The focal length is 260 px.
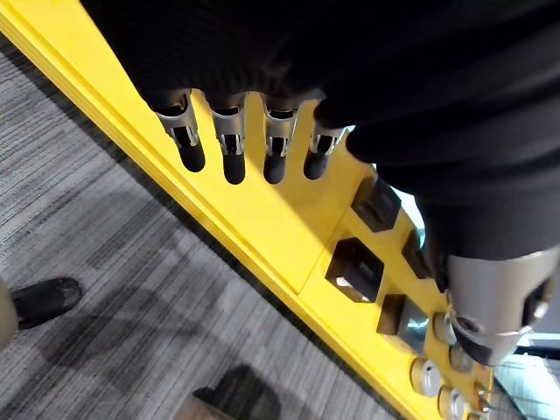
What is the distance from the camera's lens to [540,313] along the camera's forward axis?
0.612ft

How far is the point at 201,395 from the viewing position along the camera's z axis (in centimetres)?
59.3

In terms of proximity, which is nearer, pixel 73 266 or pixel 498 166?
pixel 498 166

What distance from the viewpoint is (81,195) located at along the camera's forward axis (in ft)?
1.76

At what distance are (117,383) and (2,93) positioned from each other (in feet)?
1.94

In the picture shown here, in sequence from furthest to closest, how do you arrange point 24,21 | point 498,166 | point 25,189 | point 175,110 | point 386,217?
point 386,217 → point 25,189 → point 24,21 → point 175,110 → point 498,166

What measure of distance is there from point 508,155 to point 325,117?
49 millimetres

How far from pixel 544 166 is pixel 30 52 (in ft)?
1.82

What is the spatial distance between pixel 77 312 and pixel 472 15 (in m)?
0.65

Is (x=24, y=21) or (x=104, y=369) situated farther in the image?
(x=104, y=369)

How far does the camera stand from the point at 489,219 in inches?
4.59

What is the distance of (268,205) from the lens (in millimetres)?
501

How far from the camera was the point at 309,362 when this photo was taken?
0.78m

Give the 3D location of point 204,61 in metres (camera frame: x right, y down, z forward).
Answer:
(-0.021, -0.040, 0.067)

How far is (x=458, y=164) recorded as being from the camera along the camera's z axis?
8.2 centimetres

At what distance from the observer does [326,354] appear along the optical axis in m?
0.82

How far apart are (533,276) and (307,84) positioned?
0.537ft

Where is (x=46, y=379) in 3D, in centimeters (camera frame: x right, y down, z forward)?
(-41.1, 27.4, 45.3)

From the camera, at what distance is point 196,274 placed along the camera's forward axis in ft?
2.08

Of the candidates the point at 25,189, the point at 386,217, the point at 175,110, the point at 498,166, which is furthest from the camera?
the point at 386,217

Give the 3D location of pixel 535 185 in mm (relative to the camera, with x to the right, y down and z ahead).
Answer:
(74, -10, 78)

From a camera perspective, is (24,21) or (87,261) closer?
(24,21)

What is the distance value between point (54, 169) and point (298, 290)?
532 mm
